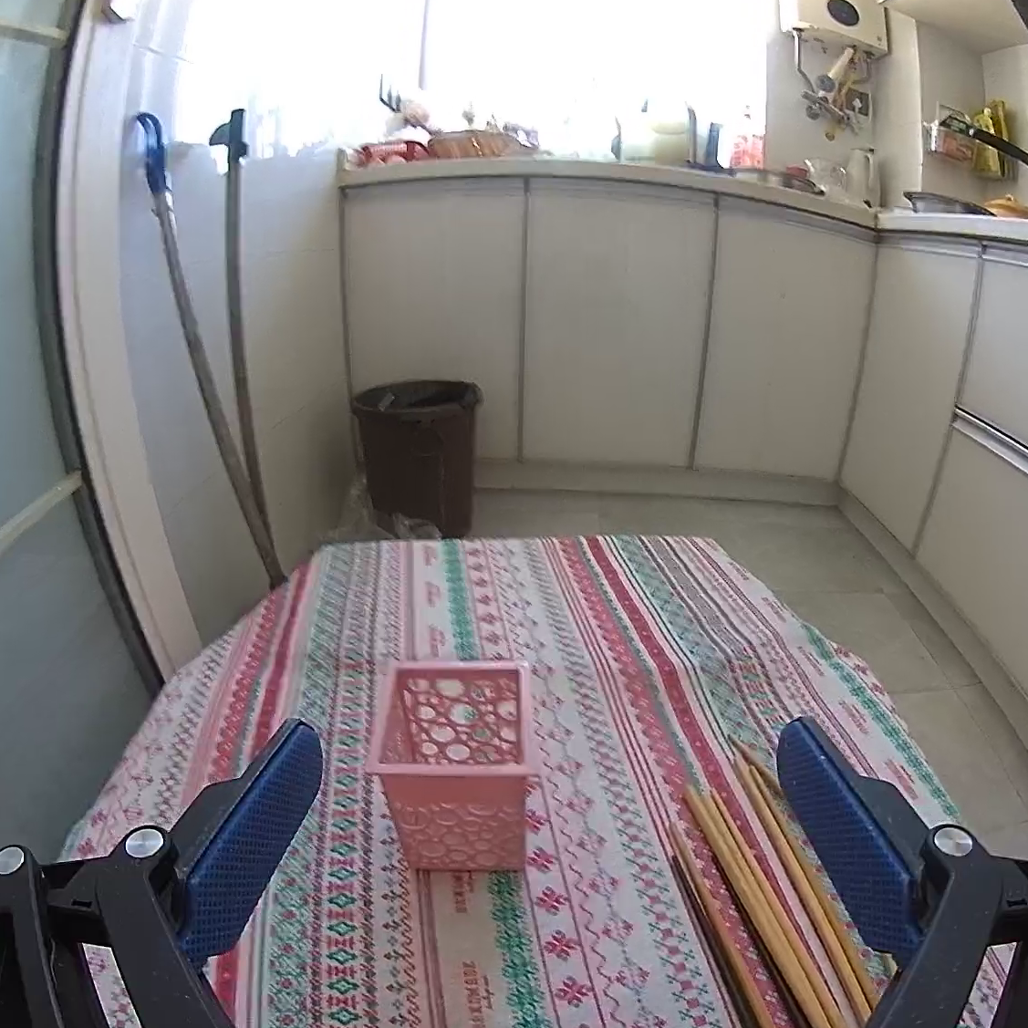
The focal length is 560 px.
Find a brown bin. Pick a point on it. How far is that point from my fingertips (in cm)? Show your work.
Where the fingertips would meet: pixel (551, 716), depth ≈ 13.1 cm
Brown bin: pixel (418, 428), depth ≈ 95.8 cm
Ahead = object depth − fingertip depth = 95.8 − 13.1 = 82.7 cm
Right of the fingertips ≈ -23.8 cm
Down from the fingertips ≈ -28.5 cm
Straight-line distance = √(ahead² + right² + down²) = √(82.7² + (-23.8)² + (-28.5)²) = 90.7 cm
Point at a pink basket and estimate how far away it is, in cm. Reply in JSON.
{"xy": [453, 724], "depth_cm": 30.7}
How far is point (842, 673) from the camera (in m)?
0.439
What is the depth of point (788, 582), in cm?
105.8
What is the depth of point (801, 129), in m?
1.234
